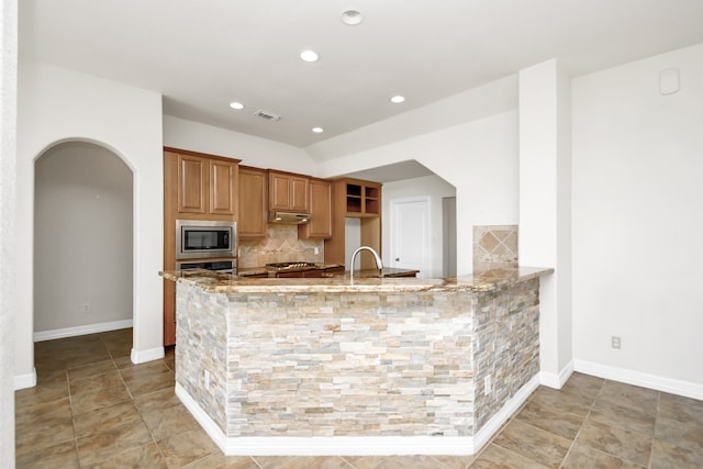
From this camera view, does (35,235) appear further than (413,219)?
No

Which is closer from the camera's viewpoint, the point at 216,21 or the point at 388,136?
the point at 216,21

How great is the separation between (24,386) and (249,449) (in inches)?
93.6

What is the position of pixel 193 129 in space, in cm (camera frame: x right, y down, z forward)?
(-211, -141, 466)

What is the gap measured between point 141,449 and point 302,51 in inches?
121

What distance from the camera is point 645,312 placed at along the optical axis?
301cm

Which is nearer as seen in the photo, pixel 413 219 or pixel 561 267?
pixel 561 267

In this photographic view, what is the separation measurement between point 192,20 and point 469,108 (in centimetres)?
285

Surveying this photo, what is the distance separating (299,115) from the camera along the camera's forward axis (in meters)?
4.39

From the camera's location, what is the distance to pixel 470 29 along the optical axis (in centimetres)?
258

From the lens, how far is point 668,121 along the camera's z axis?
288 cm

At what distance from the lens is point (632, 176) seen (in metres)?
3.04

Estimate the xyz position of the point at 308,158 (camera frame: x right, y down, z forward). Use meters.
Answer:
(-0.76, -1.32, 6.08)

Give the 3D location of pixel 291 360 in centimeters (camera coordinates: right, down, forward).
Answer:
(-36, 76, 209)

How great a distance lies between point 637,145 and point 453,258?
3231 mm

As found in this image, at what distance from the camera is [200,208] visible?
4.20 meters

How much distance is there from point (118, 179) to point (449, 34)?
15.4 feet

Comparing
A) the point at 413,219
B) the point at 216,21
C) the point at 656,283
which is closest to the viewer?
the point at 216,21

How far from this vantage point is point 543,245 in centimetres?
303

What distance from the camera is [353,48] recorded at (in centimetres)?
284

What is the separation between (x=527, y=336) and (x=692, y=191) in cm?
175

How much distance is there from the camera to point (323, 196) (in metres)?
5.91

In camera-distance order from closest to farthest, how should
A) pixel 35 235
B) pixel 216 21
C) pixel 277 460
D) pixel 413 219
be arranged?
pixel 277 460, pixel 216 21, pixel 35 235, pixel 413 219
